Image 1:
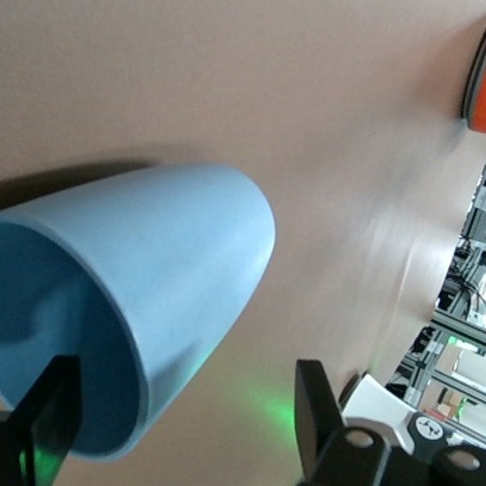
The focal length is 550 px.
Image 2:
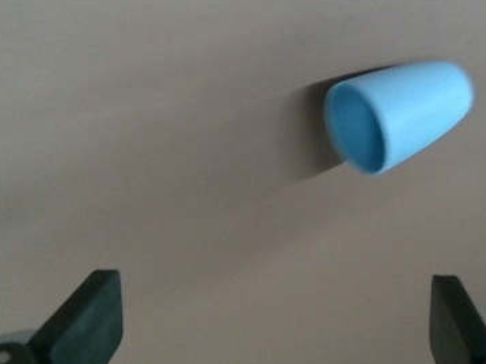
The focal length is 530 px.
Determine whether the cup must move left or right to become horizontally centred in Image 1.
Right.
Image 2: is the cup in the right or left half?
Right.
